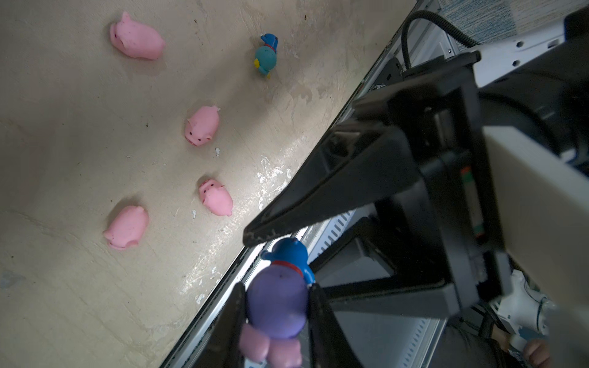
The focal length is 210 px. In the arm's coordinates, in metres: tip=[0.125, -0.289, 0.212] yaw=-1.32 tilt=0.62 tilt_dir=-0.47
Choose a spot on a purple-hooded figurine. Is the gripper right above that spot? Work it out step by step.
Purple-hooded figurine: pixel (277, 305)
Going straight down, the gripper lands at: (281, 296)
Gap right in the picture ≈ -0.007 m
Gap up in the picture ≈ 0.004 m
Picture right, in the arm's axes = (cos(yaw), sin(yaw)) = (cos(-1.32), sin(-1.32)) = (0.248, -0.969)
Picture up, in the arm's axes = (-sin(yaw), cos(yaw)) = (0.969, 0.248)
Move = gap right × picture right + gap up × picture up = -0.007 × (0.248, -0.969) + 0.004 × (0.969, 0.248) = (0.002, 0.008) m
New position = tip + move = (0.125, -0.289) + (0.002, 0.008) = (0.127, -0.281) m
Length of the move = √(0.002² + 0.008²) = 0.008 m
Lined up (within 0.02 m)? 0.008 < 0.02, so yes
